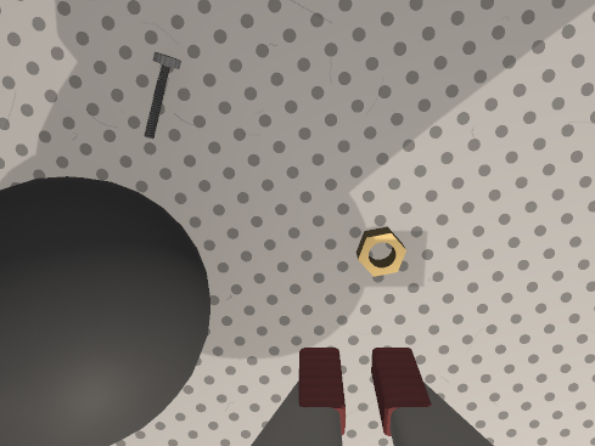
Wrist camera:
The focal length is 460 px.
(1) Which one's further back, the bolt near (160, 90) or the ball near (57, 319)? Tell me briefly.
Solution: The bolt sits farther back.
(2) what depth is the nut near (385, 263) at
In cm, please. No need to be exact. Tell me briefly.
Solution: Close to 14 cm.
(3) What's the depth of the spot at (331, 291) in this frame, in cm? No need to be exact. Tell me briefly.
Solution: The camera is 15 cm from the spot at (331, 291).
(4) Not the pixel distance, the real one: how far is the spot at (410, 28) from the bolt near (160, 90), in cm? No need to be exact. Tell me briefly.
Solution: Just about 7 cm.
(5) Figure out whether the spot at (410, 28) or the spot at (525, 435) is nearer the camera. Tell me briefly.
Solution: The spot at (410, 28) is nearer.
